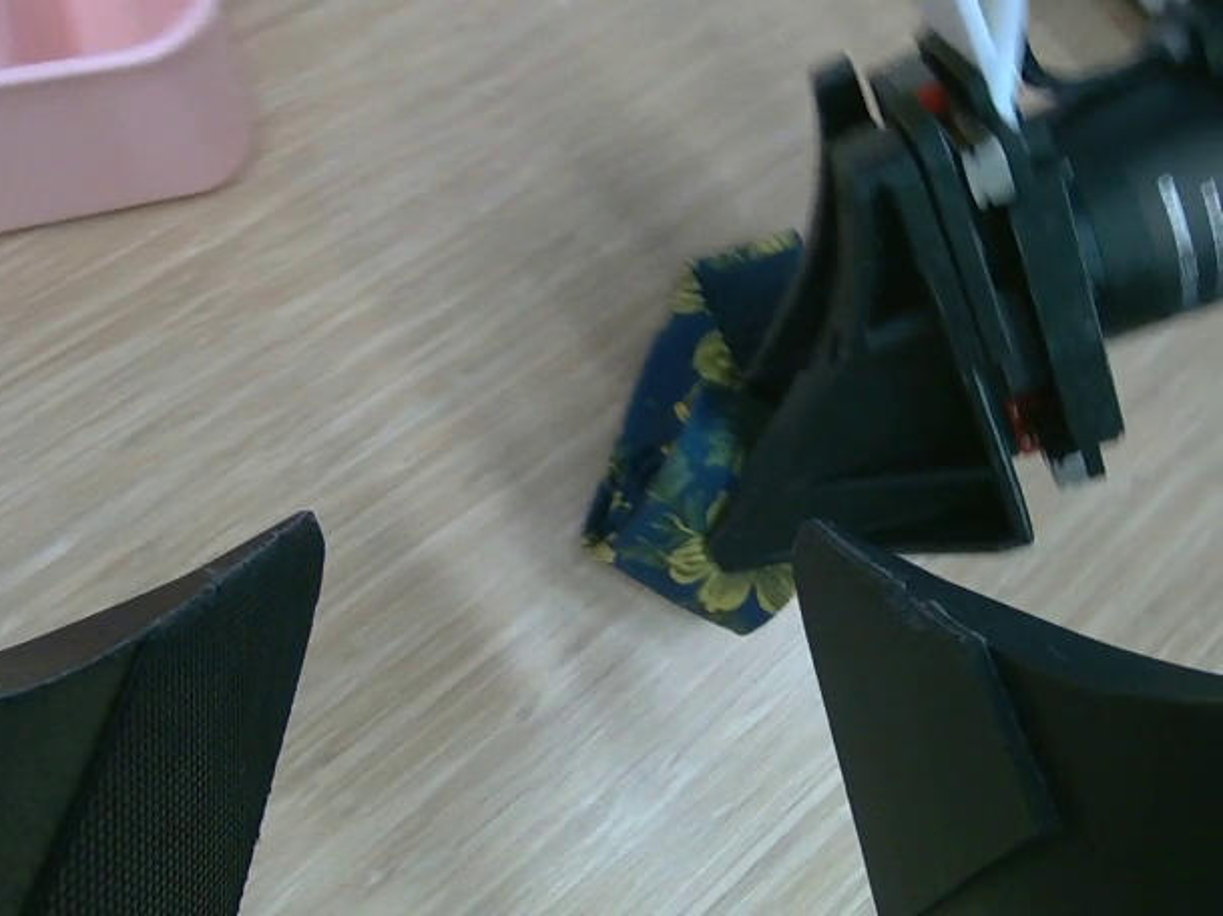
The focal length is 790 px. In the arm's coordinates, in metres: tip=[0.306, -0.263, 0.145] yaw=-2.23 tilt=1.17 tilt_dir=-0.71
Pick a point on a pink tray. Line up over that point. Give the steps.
Pink tray: at (91, 93)
Going straight down, the gripper lands at: (521, 598)
Error right in the image: about -0.127 m
Error up in the image: about 0.130 m
Image right, in the arm's axes = (cos(yaw), sin(yaw)) = (cos(-2.23), sin(-2.23)) = (-0.612, -0.790)
Image up, in the arm's axes = (-sin(yaw), cos(yaw)) = (0.790, -0.612)
Move = error right * image right + error up * image up = -0.127 * (-0.612, -0.790) + 0.130 * (0.790, -0.612) = (0.180, 0.021) m
Target = tip + move = (0.306, -0.263) + (0.180, 0.021) = (0.486, -0.242) m
Distance to move = sqrt(0.180^2 + 0.021^2) = 0.181 m
Lined up before the move (within 0.02 m)? 0.181 >= 0.02, so no
